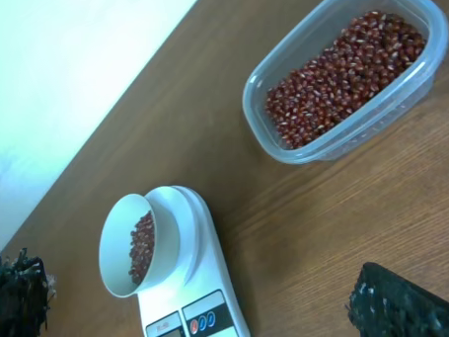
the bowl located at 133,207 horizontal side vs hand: left
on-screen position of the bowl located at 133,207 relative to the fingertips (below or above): above
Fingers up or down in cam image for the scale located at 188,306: down
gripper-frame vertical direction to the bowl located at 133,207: down
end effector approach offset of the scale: 19.5 cm
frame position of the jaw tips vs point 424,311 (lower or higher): higher
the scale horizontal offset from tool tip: left by 1.9 cm
